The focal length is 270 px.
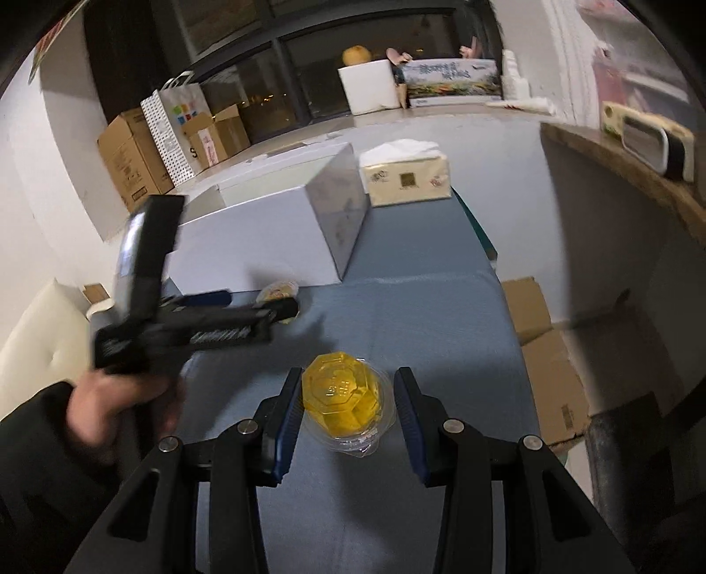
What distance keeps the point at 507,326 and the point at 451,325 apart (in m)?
0.05

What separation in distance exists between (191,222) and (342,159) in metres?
0.21

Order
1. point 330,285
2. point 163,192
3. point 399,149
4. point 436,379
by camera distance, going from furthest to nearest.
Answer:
1. point 163,192
2. point 399,149
3. point 330,285
4. point 436,379

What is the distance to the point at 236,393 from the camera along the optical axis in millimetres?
230

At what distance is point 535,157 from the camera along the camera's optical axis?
0.43 m

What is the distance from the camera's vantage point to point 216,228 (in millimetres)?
277

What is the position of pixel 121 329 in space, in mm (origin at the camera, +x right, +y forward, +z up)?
(-129, 115, -14)

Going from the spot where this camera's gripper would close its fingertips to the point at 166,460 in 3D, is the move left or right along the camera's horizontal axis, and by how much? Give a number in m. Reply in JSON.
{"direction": "left", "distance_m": 0.052}

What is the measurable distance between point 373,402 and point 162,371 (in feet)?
0.43

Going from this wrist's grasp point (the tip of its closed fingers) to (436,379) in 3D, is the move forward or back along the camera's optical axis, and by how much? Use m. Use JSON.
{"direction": "forward", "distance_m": 0.064}

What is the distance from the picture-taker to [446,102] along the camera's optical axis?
60.4 centimetres

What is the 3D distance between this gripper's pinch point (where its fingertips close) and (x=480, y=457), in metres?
0.08

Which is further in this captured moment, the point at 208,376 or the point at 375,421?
the point at 208,376

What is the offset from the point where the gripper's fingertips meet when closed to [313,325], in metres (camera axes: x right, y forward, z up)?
(-0.035, 0.139, 0.017)

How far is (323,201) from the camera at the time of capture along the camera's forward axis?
26.6 cm

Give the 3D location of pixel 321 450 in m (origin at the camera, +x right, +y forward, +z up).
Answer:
(-0.019, 0.175, -0.103)

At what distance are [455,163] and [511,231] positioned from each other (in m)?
0.23

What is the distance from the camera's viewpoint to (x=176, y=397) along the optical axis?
16.1 centimetres

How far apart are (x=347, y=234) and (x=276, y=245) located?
9.5cm

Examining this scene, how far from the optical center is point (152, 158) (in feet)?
2.24

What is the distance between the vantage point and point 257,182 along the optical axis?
1.443ft

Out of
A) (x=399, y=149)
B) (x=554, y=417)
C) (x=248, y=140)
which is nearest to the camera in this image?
(x=399, y=149)

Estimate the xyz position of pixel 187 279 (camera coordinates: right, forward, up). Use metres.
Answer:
(-0.242, 0.358, 0.040)

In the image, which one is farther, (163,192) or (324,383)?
(163,192)

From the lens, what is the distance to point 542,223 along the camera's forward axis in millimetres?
536

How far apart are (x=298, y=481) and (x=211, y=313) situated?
0.13m

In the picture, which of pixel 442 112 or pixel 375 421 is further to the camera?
pixel 442 112
